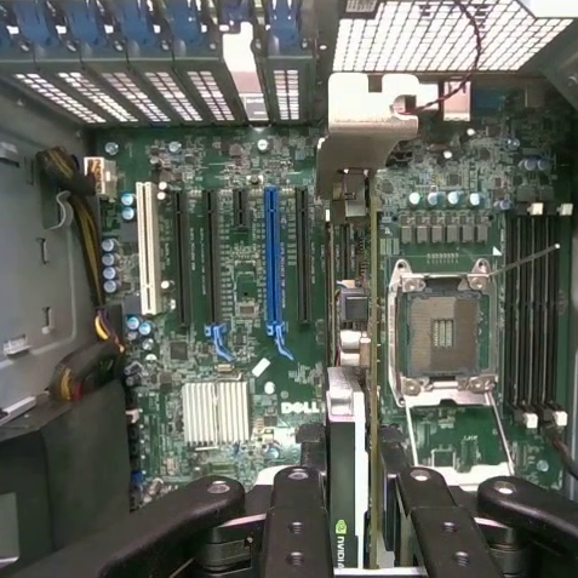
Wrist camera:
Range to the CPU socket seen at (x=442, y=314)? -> Its depth is about 32.9 cm.
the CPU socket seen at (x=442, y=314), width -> Around 7.7 cm, I'd say.
